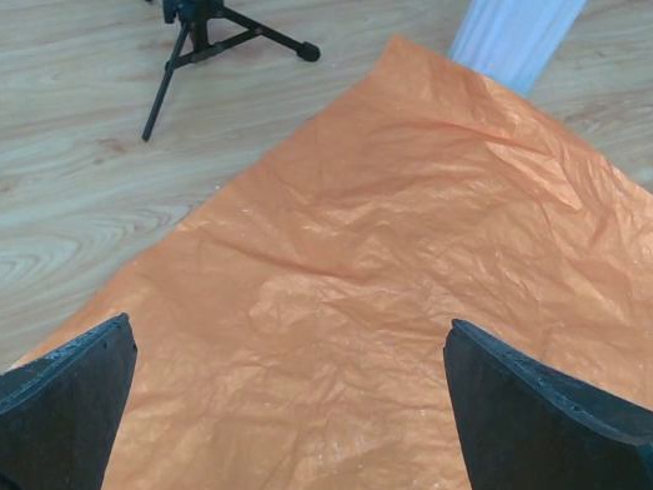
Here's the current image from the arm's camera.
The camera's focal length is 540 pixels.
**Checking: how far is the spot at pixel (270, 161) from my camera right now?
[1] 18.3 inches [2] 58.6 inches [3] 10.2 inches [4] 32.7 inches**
1

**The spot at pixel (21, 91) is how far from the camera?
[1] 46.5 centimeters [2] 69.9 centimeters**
1

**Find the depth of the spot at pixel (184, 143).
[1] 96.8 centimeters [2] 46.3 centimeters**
2

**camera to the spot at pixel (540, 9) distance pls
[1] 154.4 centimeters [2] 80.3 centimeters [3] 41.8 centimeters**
3

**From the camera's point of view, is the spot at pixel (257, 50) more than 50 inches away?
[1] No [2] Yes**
1

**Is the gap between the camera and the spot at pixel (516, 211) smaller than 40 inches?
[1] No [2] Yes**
2

